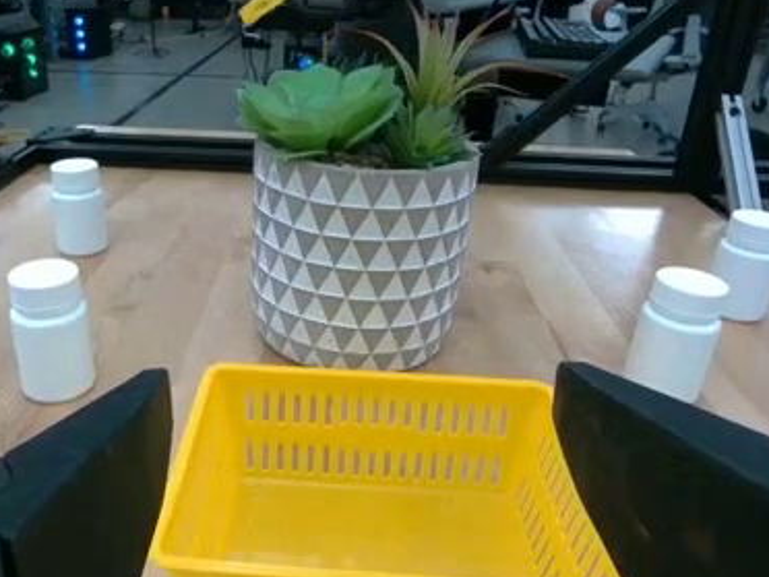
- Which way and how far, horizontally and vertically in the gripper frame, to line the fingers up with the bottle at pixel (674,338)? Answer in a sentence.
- In the end effector's frame, pointing the fingers straight at the bottle at pixel (674,338) calls for a shift of 7.5 inches to the right and 3.9 inches down.
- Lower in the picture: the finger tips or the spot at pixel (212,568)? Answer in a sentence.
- In the picture, the spot at pixel (212,568) appears lower than the finger tips.
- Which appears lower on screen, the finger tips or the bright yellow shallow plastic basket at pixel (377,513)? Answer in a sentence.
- In the frame, the bright yellow shallow plastic basket at pixel (377,513) appears lower than the finger tips.
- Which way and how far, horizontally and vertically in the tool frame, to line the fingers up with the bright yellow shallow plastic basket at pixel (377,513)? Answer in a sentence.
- It's 1.0 inches to the right and 5.7 inches down.
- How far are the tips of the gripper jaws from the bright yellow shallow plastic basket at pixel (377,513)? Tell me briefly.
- 8.2 inches, roughly.
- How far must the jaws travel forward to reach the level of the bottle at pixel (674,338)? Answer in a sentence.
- I'd say 8.9 inches.
